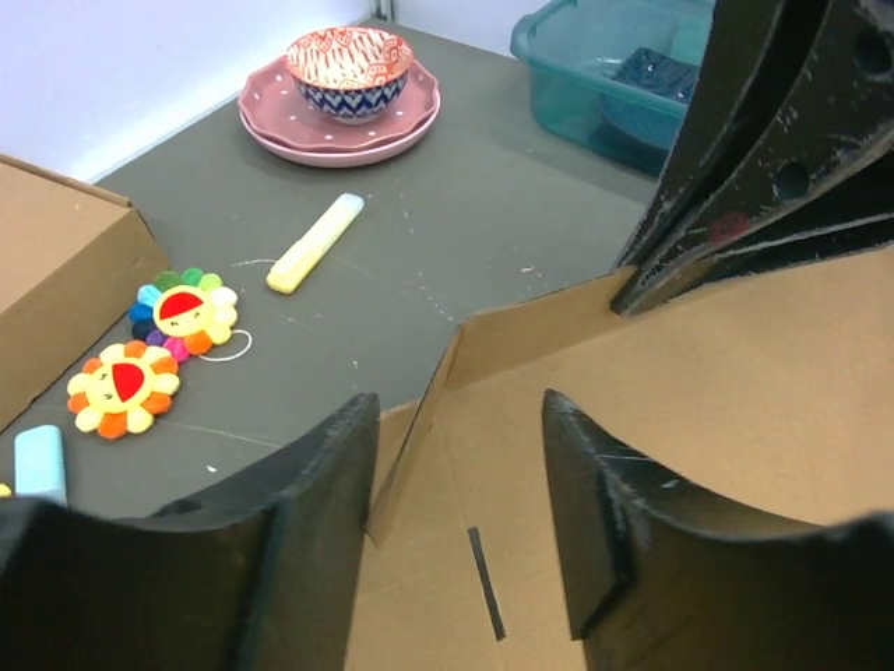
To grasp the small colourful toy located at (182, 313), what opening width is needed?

74 mm.

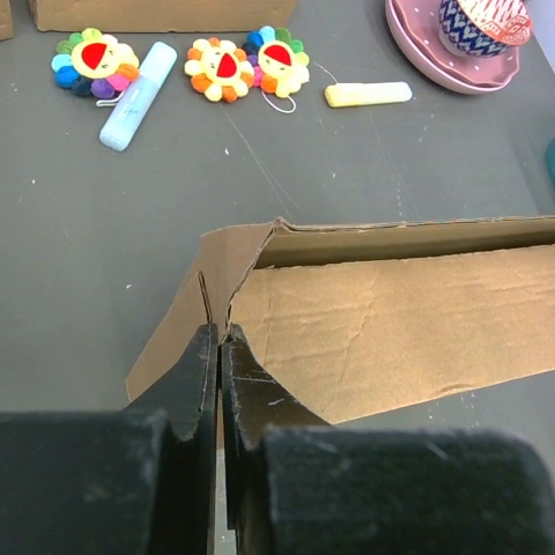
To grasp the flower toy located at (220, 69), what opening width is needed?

67 mm.

